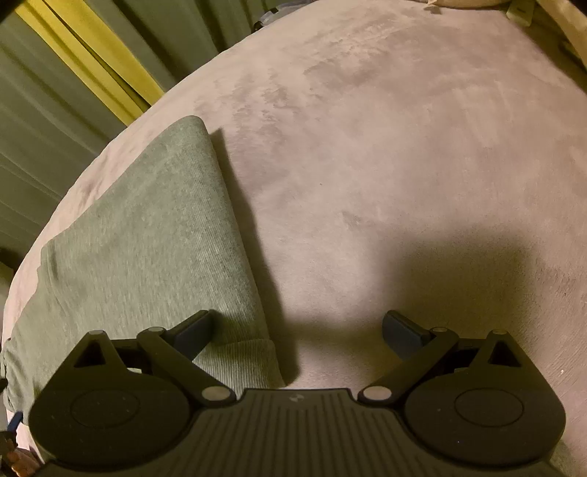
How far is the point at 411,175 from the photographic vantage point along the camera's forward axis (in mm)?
187

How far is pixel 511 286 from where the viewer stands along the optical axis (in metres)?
0.136

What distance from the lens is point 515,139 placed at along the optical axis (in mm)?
161

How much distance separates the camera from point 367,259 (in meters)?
0.180

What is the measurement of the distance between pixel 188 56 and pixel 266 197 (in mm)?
1082

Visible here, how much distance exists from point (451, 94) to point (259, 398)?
0.913ft

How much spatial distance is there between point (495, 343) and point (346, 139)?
7.78 inches

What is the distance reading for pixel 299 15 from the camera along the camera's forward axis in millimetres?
351

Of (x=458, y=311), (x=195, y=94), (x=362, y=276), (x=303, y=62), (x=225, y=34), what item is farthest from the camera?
(x=225, y=34)

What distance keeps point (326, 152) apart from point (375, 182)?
5.4 cm

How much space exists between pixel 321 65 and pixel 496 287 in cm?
29.2

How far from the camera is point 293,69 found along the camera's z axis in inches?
11.10

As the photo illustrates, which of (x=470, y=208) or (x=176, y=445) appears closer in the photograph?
(x=176, y=445)

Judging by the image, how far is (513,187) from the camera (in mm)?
153

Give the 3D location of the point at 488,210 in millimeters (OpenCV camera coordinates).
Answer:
(137, -28, 157)

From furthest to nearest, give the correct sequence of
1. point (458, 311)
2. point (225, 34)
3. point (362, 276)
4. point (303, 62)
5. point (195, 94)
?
point (225, 34) → point (195, 94) → point (303, 62) → point (362, 276) → point (458, 311)

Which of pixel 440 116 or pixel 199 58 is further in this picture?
pixel 199 58

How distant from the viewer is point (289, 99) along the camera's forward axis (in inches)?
10.33

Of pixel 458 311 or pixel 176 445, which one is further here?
pixel 458 311

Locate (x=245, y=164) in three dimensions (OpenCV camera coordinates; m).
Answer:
(-0.048, -0.081, 0.248)

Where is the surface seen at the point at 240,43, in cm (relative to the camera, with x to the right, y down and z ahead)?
(-9.8, -36.3, 37.1)

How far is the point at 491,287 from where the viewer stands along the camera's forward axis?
5.59 inches

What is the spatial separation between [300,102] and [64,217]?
0.504 m
